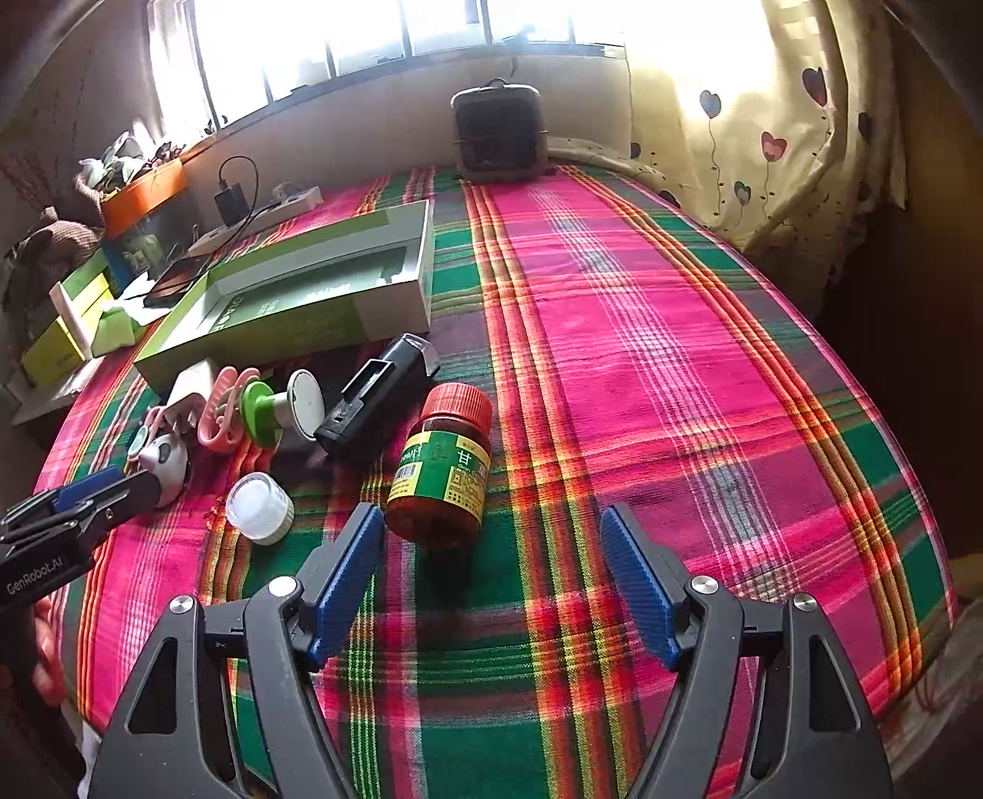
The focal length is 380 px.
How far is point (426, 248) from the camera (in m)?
0.236
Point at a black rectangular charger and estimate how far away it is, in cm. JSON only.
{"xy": [378, 399], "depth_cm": 15.6}
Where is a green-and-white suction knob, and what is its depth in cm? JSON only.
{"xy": [279, 405], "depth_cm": 15.3}
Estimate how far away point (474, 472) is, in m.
0.122
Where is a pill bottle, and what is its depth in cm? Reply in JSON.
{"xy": [443, 470], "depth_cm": 11.6}
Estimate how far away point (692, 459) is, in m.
0.138
